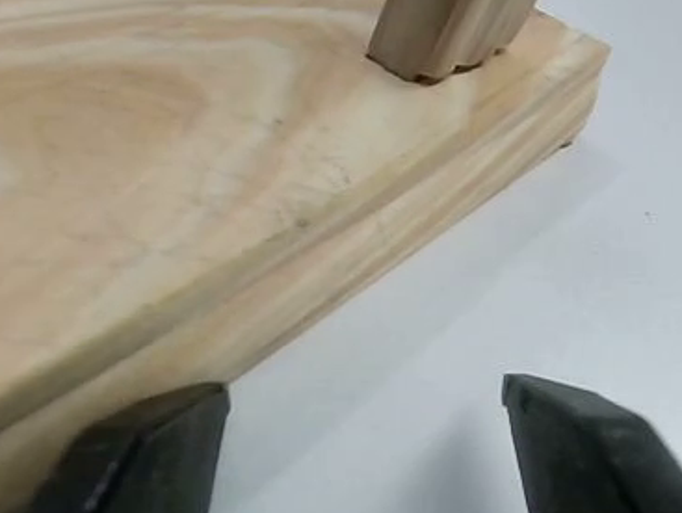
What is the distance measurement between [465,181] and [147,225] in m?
0.081

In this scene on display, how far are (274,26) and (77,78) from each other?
0.049m

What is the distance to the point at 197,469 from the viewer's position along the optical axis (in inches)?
3.39

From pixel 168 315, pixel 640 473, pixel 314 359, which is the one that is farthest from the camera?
pixel 314 359

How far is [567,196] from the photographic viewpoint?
17.2 cm

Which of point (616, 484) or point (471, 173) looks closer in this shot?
point (616, 484)

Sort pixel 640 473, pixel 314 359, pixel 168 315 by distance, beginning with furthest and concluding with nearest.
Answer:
1. pixel 314 359
2. pixel 168 315
3. pixel 640 473

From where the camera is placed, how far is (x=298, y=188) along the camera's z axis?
0.108 meters

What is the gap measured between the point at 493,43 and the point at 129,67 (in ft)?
0.289

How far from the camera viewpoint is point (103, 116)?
11.3 cm

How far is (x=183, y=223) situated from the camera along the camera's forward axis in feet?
0.314

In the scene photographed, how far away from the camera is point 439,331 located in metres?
0.128

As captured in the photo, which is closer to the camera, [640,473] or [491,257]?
[640,473]

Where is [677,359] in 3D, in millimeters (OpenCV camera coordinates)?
(82, 25, 129)

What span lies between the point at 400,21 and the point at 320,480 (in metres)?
0.104

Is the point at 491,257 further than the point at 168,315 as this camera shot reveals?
Yes

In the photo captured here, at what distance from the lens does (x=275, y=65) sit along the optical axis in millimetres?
135

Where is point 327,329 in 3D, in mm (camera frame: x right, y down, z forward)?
(-3, 17, 125)

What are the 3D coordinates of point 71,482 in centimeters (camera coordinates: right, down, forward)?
(-3.1, 2.6, 6.5)

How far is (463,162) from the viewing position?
13.8 centimetres

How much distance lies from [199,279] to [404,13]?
0.085 metres

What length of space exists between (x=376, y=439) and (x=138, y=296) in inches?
2.05

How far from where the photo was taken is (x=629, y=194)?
0.176m
